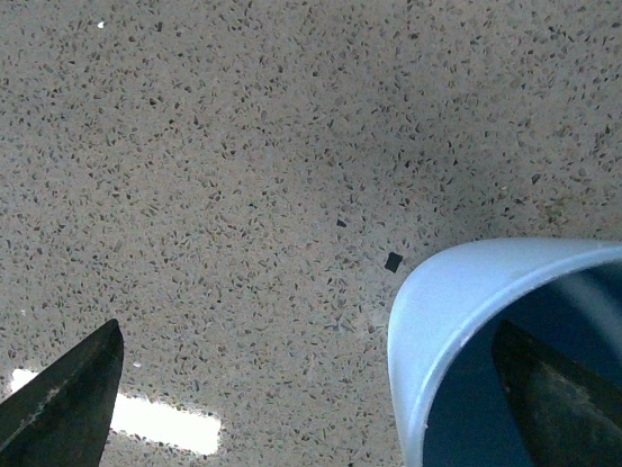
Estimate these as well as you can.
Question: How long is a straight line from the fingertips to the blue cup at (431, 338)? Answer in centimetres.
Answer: Roughly 2.8 cm

